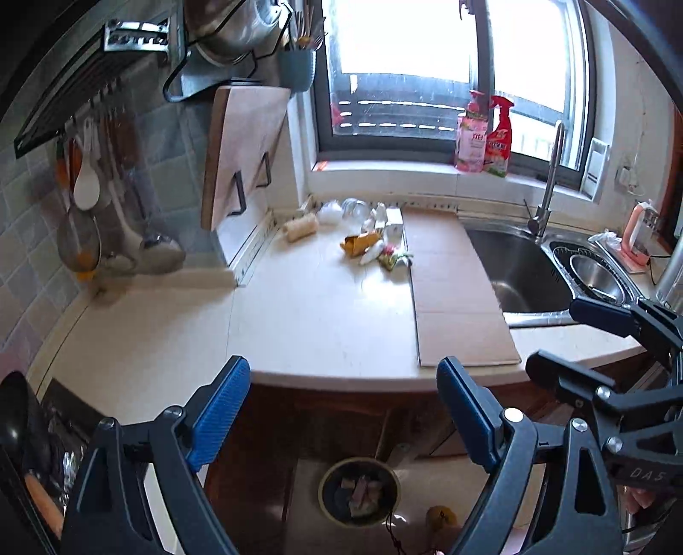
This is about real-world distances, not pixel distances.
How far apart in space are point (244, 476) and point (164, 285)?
44.3cm

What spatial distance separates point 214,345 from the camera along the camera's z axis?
383mm

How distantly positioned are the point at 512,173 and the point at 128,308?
3.883 feet

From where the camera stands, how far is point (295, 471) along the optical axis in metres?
0.773

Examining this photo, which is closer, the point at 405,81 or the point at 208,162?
the point at 208,162

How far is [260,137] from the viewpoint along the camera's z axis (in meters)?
0.415

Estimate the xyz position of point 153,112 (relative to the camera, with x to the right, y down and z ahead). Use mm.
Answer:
(-300, -284, 269)

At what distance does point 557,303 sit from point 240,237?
0.777m

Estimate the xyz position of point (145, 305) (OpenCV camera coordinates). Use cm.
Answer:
(-42.9, 3.7, 46.5)

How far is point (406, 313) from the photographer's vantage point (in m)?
0.414

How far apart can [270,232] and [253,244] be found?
9.5 centimetres

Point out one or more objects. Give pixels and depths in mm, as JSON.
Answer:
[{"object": "round bin", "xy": [360, 491], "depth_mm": 723}, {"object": "trash", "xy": [376, 250], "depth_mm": 517}]

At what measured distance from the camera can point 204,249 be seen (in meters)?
0.451

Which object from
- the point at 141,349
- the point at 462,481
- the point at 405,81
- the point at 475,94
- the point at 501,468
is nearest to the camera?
the point at 501,468

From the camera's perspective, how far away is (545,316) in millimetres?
376

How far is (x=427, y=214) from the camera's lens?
0.667 meters

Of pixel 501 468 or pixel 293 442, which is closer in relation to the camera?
pixel 501 468

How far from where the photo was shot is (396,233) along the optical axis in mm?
591
